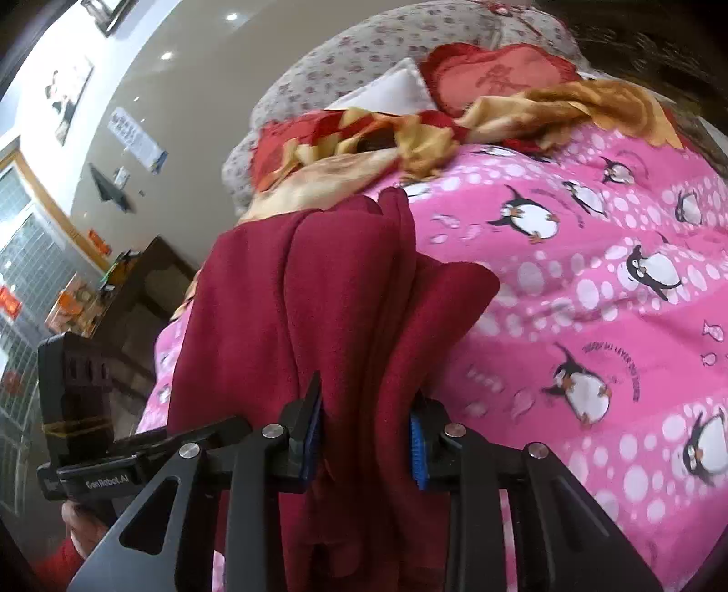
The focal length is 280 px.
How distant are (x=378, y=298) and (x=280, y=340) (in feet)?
0.19

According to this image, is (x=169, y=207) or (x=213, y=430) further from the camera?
(x=169, y=207)

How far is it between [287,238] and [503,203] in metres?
0.16

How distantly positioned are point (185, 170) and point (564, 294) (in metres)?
1.64

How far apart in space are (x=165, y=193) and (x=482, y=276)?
1795mm

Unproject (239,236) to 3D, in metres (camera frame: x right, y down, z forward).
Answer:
(-0.096, -0.053, 0.196)

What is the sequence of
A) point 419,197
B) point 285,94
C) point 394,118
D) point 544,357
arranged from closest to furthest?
point 544,357
point 419,197
point 394,118
point 285,94

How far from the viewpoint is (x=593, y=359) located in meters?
0.13

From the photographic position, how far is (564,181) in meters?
0.21

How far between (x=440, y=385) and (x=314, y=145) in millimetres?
439

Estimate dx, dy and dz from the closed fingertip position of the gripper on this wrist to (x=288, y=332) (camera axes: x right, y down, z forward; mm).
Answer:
(-37, -24, 0)

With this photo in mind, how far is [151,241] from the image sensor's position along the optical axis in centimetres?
151.9

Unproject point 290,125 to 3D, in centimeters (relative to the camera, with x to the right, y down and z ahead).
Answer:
(-19.6, -47.5, 60.9)

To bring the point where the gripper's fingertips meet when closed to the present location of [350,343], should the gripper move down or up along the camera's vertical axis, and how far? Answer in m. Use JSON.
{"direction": "up", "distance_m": 0.023}

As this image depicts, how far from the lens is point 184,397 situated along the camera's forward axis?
0.515ft

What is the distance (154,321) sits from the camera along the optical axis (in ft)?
6.71

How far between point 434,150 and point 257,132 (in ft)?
2.65

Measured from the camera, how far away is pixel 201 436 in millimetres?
127

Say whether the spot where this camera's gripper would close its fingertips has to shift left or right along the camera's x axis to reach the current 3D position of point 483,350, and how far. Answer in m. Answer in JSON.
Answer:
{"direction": "right", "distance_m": 0.072}

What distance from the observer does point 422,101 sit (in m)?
0.56

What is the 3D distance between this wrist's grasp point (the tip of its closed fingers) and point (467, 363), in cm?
6.8

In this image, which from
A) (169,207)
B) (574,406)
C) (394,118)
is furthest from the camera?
(169,207)

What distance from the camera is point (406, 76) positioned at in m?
0.54

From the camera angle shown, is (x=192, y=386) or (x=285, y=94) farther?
(x=285, y=94)

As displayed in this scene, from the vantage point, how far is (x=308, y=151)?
1.387 ft

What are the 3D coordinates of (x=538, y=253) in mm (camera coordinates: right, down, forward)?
(121, -36, 165)
